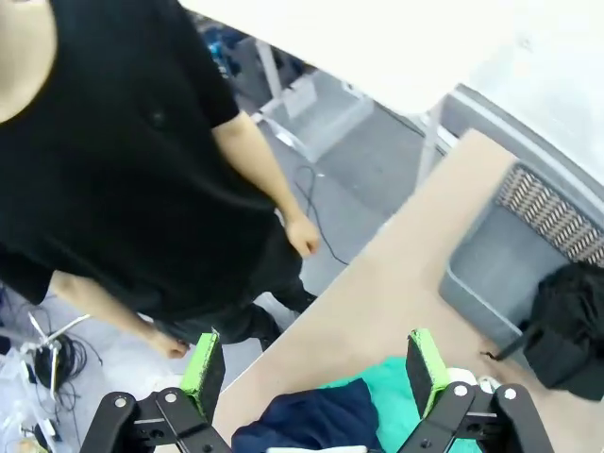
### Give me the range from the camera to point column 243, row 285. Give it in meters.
Depth: 0.645 meters.

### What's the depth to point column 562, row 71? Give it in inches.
Close to 42.8 inches.

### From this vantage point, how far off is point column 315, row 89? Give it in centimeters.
I'd say 190.4 centimeters.

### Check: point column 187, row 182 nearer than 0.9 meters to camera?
yes

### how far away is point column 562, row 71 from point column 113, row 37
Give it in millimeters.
roughly 1654 millimeters

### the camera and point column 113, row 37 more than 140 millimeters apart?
yes

